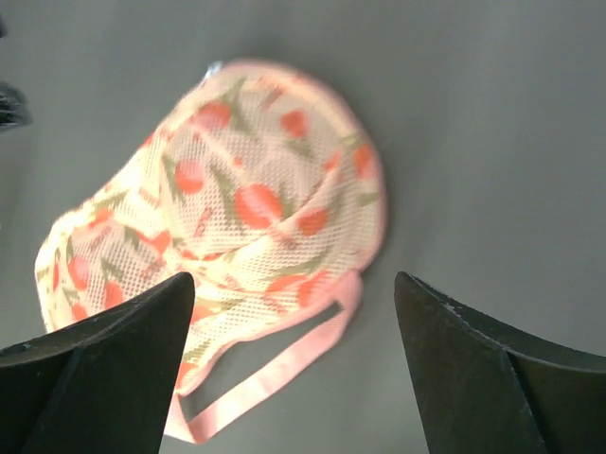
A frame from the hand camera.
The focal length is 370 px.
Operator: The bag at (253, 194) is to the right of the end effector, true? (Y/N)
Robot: N
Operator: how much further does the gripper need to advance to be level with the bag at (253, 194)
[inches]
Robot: 3.4 inches
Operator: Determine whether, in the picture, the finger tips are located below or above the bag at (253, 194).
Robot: below
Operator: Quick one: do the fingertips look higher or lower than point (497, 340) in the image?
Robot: higher
